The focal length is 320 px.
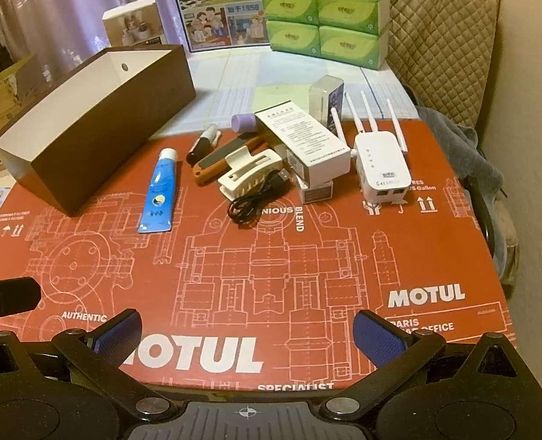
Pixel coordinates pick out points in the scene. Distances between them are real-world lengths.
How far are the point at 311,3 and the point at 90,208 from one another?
56.9cm

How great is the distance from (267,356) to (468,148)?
727mm

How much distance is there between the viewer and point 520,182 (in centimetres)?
75.0

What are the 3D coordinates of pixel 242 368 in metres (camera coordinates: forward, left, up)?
(0.277, 0.025, -0.137)

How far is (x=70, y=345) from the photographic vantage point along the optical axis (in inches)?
2.85

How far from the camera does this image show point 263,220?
387 millimetres

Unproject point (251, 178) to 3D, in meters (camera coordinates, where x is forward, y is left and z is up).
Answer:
(0.404, 0.024, 0.052)

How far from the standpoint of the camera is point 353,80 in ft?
1.92

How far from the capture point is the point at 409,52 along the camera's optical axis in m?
0.74

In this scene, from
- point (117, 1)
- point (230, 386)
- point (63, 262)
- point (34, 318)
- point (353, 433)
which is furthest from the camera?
point (117, 1)

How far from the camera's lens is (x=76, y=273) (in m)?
0.36

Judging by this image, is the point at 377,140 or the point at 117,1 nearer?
the point at 377,140

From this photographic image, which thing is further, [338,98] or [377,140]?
[338,98]

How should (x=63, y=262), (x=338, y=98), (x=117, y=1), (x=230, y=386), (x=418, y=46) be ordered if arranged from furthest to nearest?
(x=117, y=1) > (x=418, y=46) > (x=338, y=98) > (x=63, y=262) > (x=230, y=386)

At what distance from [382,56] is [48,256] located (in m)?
0.72

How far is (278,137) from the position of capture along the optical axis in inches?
15.50

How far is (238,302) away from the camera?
1.056 feet

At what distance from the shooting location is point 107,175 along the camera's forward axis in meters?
0.47

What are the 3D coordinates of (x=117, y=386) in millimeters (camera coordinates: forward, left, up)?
(58, 33, -37)

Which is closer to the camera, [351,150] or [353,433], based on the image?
[353,433]

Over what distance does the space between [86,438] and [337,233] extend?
0.34 meters

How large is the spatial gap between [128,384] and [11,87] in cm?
143.2

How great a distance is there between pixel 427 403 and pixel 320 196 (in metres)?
0.35
